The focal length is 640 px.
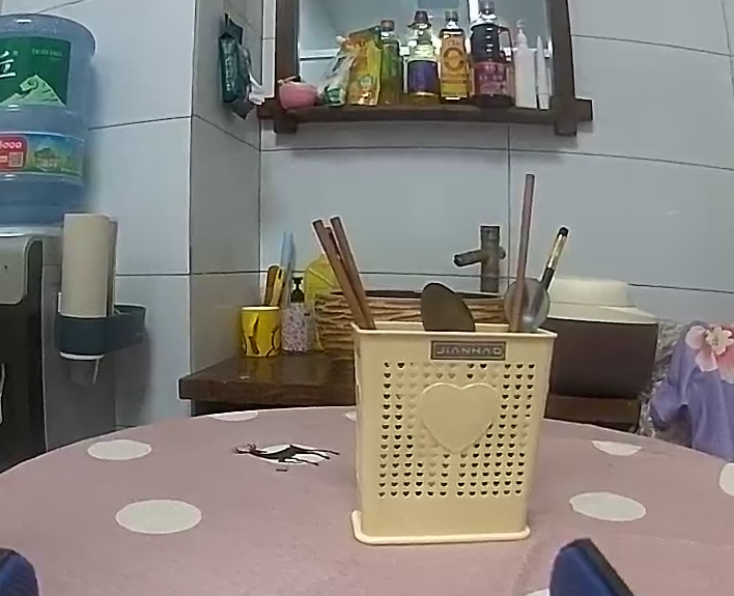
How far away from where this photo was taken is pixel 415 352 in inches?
16.92

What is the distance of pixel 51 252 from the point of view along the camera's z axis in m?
0.94

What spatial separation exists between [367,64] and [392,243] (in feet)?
1.40

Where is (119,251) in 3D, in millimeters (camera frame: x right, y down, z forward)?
(-476, -98, 1169)

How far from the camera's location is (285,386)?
1.06 metres

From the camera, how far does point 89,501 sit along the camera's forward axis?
485 millimetres

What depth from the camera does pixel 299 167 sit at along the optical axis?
152.7cm

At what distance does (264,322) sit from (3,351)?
0.59 meters

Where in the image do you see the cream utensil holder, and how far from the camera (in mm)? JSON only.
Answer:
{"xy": [446, 433], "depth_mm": 437}

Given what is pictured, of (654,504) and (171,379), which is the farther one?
(171,379)

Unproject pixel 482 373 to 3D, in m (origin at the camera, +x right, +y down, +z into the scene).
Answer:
(0.081, 0.051, 0.435)

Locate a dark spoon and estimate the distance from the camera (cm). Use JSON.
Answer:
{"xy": [446, 309], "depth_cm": 46.8}

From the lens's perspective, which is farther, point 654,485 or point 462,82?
point 462,82

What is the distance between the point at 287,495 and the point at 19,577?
1.511 feet

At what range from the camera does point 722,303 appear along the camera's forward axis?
1398 millimetres

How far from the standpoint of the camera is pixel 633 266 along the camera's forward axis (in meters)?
1.43

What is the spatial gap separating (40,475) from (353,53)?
1187mm

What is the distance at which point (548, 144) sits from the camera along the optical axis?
1.44m

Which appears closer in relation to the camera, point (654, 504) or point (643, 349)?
point (654, 504)
